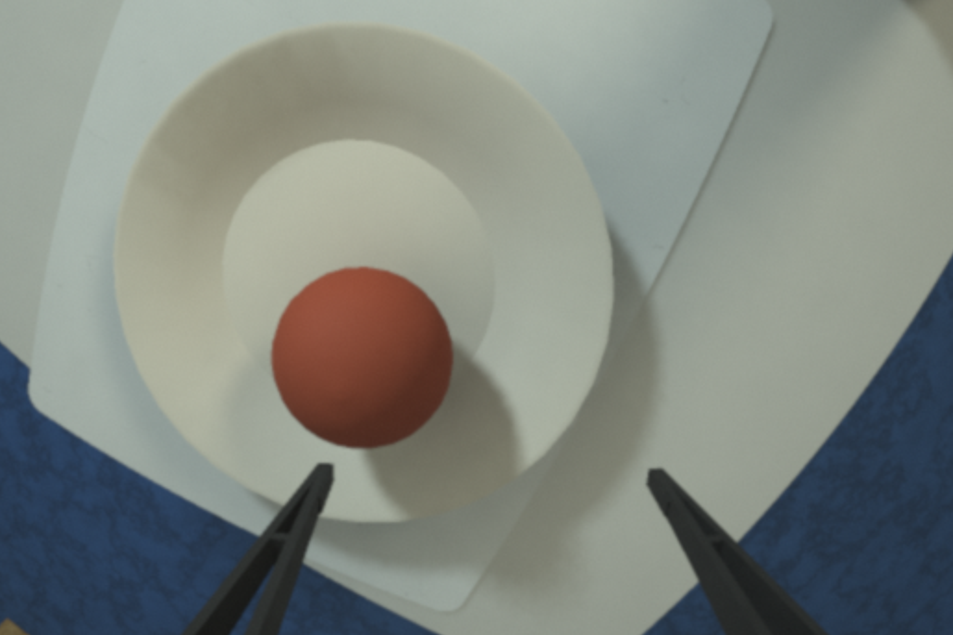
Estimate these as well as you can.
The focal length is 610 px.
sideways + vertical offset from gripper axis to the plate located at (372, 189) Move the gripper 1.6 inches to the left and 2.2 inches up.
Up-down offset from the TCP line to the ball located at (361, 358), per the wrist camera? Offset is 0.3 inches up.
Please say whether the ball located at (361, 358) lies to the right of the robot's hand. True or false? false
